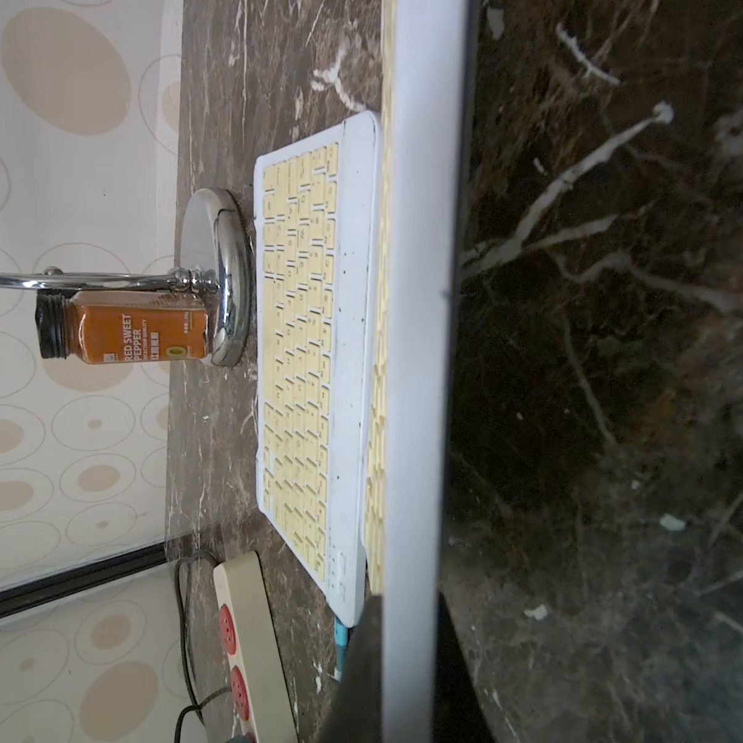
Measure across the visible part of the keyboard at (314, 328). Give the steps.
Physical size ≈ 24.3 cm
Opposite edges: (310, 574), (318, 133)
Size in pixels = √((318 − 310)² + (574 − 133)²) = 441 px
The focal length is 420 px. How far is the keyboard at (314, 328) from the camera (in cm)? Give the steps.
Distance = focal length × physical size ÷ size in pixels = 420 × 24.3 ÷ 441 = 23.1 cm
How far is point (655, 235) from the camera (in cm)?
10.2
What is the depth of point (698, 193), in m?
0.09
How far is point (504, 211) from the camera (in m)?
0.14
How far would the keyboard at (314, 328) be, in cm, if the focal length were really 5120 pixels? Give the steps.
Distance = focal length × physical size ÷ size in pixels = 5120 × 24.3 ÷ 441 = 282.1 cm
